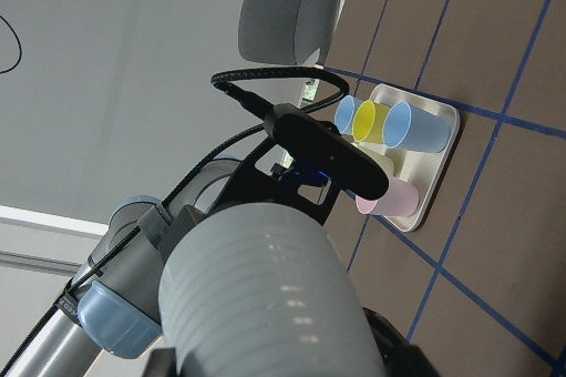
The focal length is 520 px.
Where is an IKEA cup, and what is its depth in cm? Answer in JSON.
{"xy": [369, 120], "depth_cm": 94.0}
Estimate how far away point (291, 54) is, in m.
2.202
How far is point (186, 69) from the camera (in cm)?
227.3
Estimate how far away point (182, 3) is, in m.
2.191
